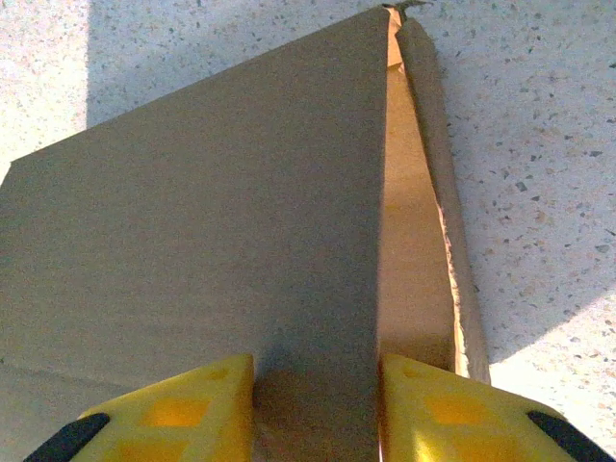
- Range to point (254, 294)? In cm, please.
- 10.6 cm.
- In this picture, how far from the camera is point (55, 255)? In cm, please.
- 17.7 cm.
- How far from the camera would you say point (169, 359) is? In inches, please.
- 4.6 in.
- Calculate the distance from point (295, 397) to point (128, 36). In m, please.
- 0.263 m.
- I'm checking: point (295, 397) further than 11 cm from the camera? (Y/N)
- N.
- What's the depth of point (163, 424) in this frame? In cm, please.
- 7.1 cm.
